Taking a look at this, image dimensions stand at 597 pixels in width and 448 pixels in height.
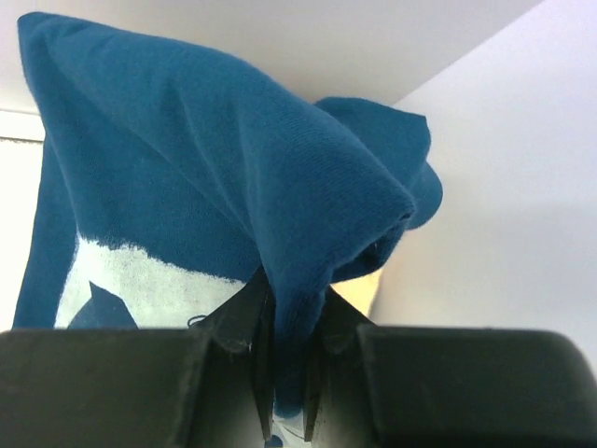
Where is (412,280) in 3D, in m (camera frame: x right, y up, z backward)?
(0.096, -0.048, -0.308)

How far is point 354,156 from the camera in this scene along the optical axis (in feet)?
0.306

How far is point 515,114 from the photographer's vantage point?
22.9 cm

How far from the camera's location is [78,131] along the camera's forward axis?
15.7 centimetres

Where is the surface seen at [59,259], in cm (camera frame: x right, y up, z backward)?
(-11.8, -1.8, -18.0)

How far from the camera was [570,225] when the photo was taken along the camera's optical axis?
0.646ft

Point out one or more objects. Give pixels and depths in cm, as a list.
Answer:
- navy shirt [234, 178]: 11.9 cm

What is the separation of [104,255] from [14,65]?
196 mm

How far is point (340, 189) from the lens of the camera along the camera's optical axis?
90 millimetres

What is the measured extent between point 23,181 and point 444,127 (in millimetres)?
328

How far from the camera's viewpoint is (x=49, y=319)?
190 millimetres

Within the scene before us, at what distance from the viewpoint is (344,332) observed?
7.7 cm

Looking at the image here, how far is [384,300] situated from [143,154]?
0.837 ft

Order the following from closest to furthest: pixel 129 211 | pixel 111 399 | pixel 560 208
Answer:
pixel 111 399 → pixel 129 211 → pixel 560 208

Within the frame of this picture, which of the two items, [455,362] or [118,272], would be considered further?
[118,272]

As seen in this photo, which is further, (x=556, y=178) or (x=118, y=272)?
(x=556, y=178)

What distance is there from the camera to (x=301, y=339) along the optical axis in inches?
3.55

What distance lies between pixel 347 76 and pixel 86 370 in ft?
0.957
